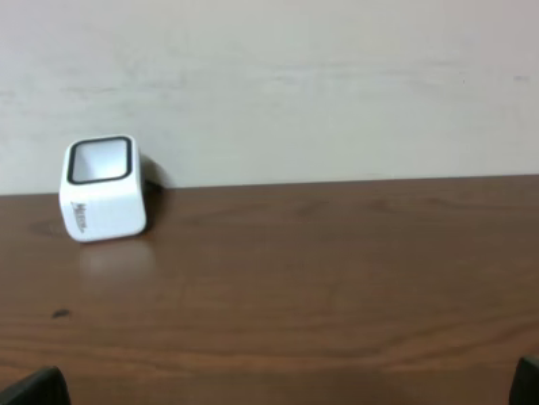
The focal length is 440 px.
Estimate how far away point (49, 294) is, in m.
0.414
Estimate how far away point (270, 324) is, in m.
0.359
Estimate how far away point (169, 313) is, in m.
0.379
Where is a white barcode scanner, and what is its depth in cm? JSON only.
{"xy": [103, 182], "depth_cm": 48.0}
